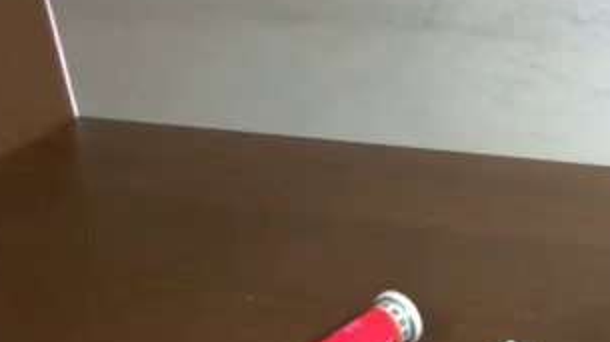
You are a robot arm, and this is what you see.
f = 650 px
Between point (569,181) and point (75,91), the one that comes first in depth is point (569,181).
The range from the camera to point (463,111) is six hundred fourteen millimetres.
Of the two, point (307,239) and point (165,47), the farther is point (165,47).
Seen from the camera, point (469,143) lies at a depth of six hundred twenty-four millimetres.
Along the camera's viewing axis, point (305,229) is five hundred twelve millimetres out.
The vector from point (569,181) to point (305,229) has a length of two hundred forty-one millimetres.
